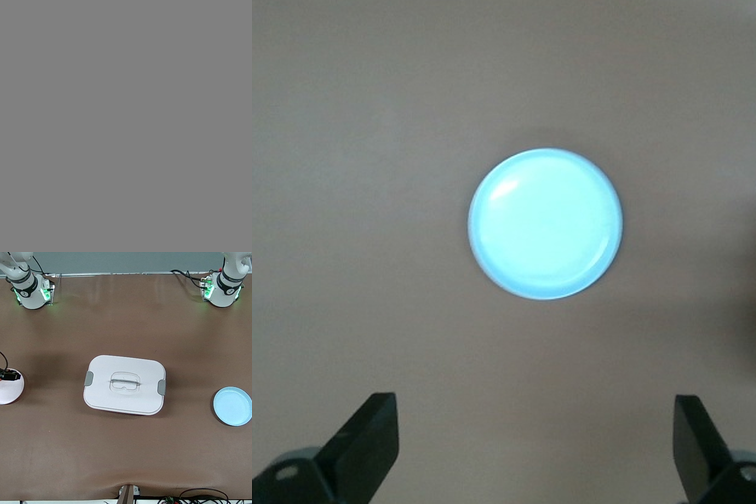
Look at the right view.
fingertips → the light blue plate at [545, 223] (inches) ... 17.3
